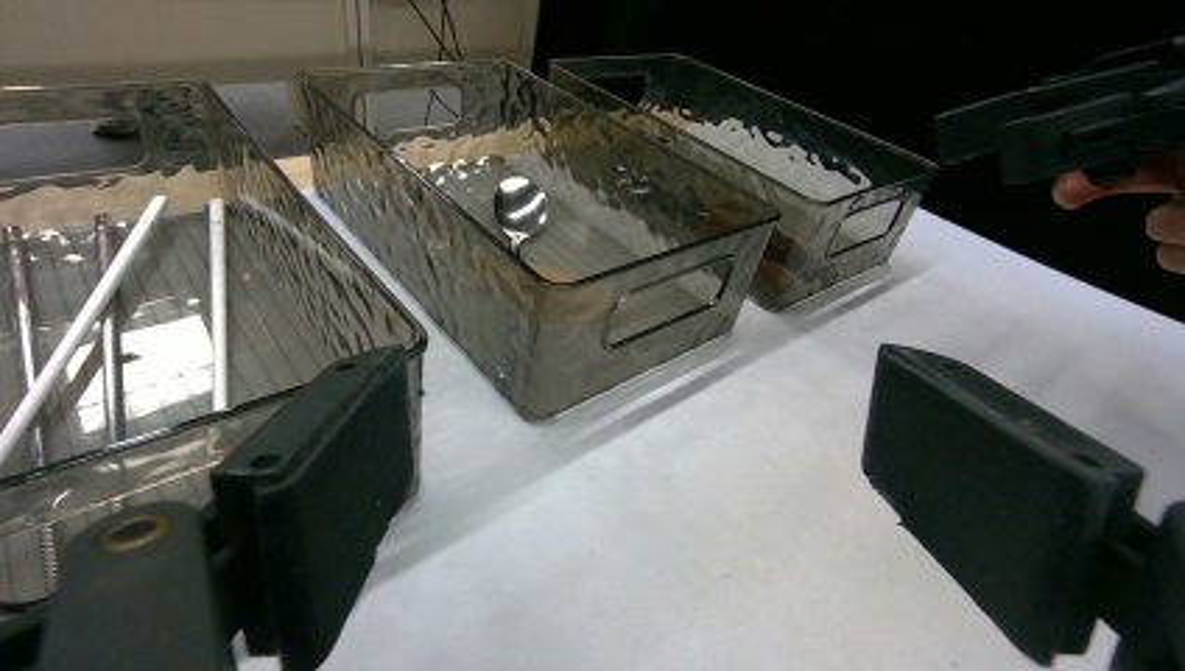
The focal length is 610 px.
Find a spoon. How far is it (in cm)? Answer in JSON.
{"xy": [521, 199], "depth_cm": 39.1}
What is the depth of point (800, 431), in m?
0.30
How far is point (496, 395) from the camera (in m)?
0.28
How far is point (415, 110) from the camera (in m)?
0.43
